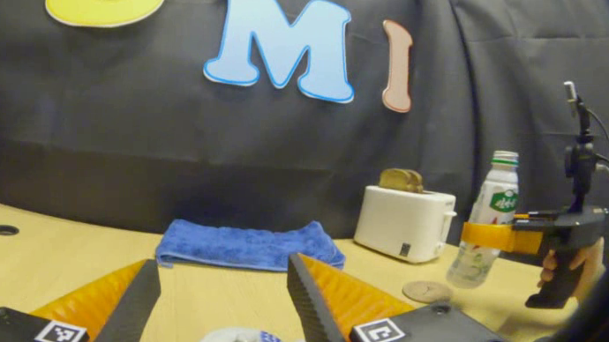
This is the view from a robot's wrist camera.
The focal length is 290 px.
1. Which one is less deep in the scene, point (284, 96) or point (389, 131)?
point (284, 96)
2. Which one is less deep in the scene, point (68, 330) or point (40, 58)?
point (68, 330)
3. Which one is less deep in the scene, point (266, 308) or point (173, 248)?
point (266, 308)
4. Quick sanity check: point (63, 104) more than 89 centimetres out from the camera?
Nope
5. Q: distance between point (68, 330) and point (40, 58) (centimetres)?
63.7
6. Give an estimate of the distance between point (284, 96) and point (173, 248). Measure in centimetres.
42.3
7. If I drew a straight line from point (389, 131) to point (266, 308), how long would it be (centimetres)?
59.6
